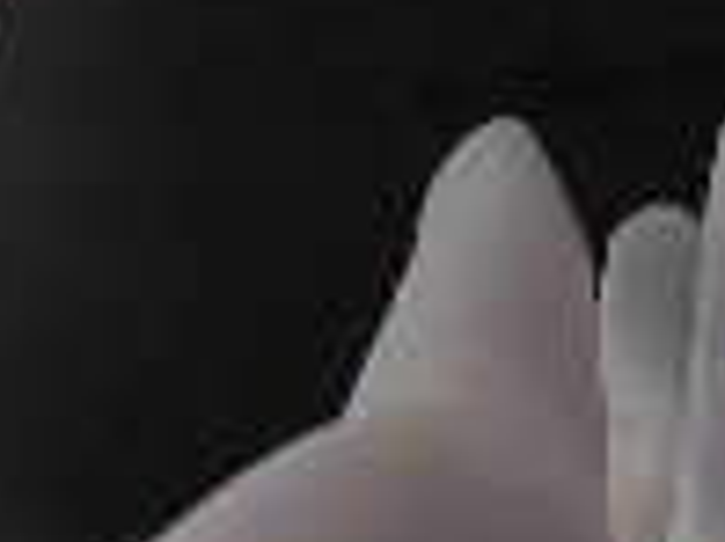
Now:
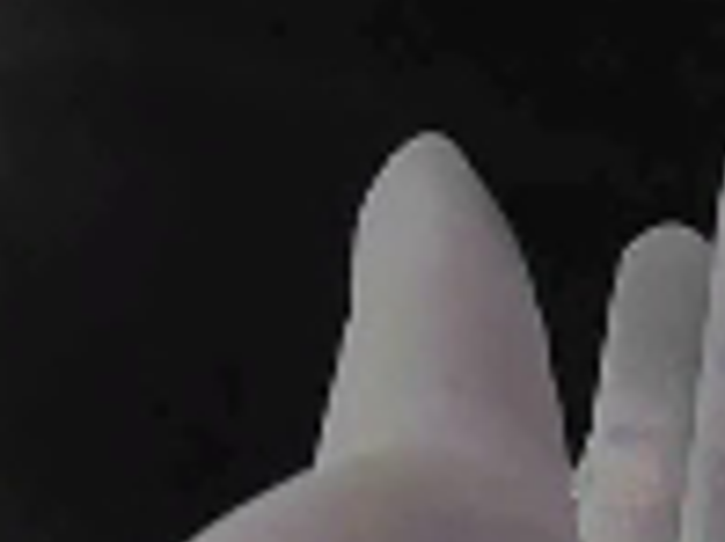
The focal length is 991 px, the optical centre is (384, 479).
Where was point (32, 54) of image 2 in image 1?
[97, 162]
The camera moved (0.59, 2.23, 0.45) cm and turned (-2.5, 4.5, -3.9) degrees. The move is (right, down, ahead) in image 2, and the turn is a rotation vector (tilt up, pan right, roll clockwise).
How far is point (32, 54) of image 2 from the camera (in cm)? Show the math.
Match in image 1: (97, 162)
Lens distortion: too large to triangulate
Estimated depth ≈ 115.1 cm
